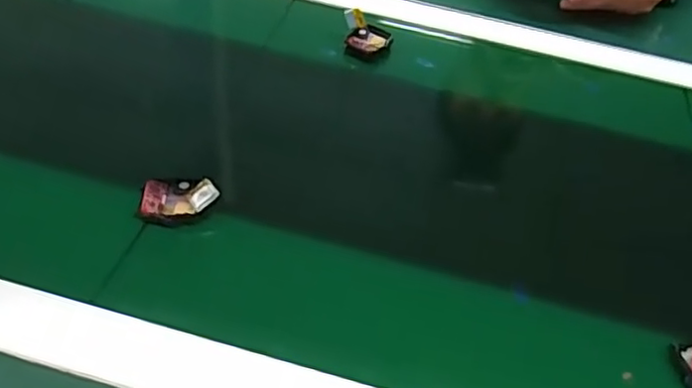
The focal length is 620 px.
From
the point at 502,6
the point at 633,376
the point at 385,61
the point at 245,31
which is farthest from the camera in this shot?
the point at 502,6

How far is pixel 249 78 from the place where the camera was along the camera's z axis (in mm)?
906

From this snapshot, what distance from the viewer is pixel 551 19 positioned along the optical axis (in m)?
0.742

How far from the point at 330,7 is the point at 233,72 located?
304mm

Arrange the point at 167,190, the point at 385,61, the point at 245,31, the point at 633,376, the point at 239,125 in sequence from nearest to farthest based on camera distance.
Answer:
the point at 633,376
the point at 167,190
the point at 385,61
the point at 245,31
the point at 239,125

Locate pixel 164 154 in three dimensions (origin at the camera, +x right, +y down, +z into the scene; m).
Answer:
(-0.240, -0.053, 0.819)

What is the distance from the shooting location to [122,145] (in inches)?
31.36

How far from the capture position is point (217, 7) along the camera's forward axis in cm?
67.7

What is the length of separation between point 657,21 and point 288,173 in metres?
0.546

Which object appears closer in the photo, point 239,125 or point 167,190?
point 167,190

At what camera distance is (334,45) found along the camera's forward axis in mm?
597

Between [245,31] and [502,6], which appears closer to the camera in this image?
[245,31]

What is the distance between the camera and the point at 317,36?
0.602m

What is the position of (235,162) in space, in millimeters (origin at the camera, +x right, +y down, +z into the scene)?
(-167, -49, 938)

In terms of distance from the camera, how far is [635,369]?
38.6 cm

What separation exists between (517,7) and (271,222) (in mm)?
476

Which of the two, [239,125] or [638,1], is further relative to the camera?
[239,125]

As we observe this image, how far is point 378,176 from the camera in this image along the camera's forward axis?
95.7 cm

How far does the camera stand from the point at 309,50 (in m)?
0.595

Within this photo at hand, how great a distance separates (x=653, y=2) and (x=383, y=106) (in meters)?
0.402

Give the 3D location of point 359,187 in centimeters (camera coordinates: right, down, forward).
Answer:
(2.1, -1.1, 96.0)

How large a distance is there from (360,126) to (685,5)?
46.4 cm

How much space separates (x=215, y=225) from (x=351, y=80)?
0.544 m
